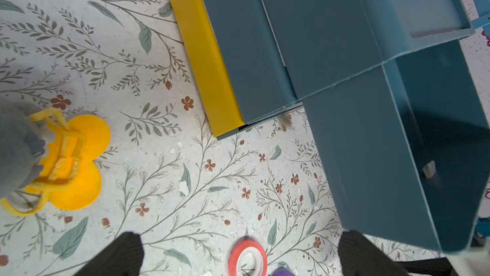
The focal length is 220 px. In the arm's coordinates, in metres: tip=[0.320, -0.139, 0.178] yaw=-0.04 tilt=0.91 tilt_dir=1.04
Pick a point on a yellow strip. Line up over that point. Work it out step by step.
Yellow strip: pixel (221, 107)
Going straight down, the gripper lands at: (161, 212)
Error right in the image ≈ 0.043 m
Error up in the image ≈ 0.105 m
Image right, in the arm's axes = (cos(yaw), sin(yaw)) = (cos(-0.04), sin(-0.04)) = (0.999, -0.040)
Image up, in the arm's axes = (-sin(yaw), cos(yaw)) = (0.040, 0.999)
Move = error right · image right + error up · image up = 0.043 · (0.999, -0.040) + 0.105 · (0.040, 0.999) = (0.047, 0.103) m
New position = tip + move = (0.320, -0.139) + (0.047, 0.103) = (0.367, -0.036) m
Distance to move = √(0.047² + 0.103²) = 0.113 m
Lined up before the move (within 0.02 m)? 0.113 ≥ 0.02, so no
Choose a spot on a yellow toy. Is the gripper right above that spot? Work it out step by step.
Yellow toy: pixel (67, 184)
Going straight down, the gripper lands at: (161, 212)
Error right in the image ≈ -0.084 m
Error up in the image ≈ 0.027 m
Image right, in the arm's axes = (cos(yaw), sin(yaw)) = (cos(-0.04), sin(-0.04)) = (0.999, -0.040)
Image up, in the arm's axes = (-sin(yaw), cos(yaw)) = (0.040, 0.999)
Move = error right · image right + error up · image up = -0.084 · (0.999, -0.040) + 0.027 · (0.040, 0.999) = (-0.083, 0.030) m
New position = tip + move = (0.320, -0.139) + (-0.083, 0.030) = (0.237, -0.109) m
Distance to move = √((-0.083)² + 0.030²) = 0.088 m
Lined up (within 0.02 m)? 0.088 ≥ 0.02, so no
